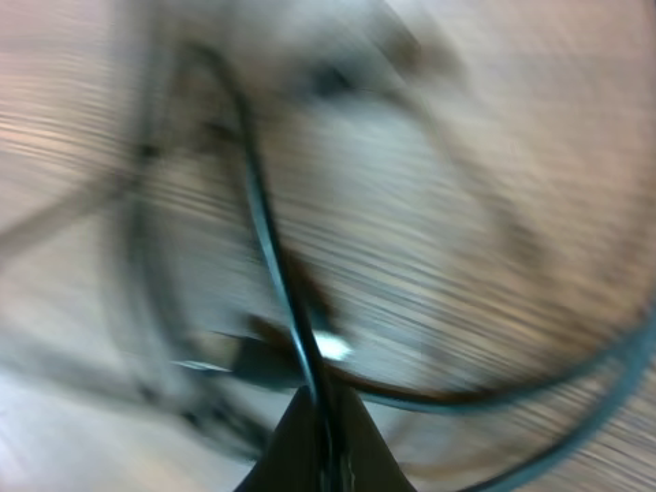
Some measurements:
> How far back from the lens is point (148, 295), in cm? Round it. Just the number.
17
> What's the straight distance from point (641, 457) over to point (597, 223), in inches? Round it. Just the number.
2
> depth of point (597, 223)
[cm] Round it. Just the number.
8
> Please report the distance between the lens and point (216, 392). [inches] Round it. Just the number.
6
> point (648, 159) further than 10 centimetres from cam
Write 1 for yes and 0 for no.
0
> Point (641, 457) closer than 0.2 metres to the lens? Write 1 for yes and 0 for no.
1
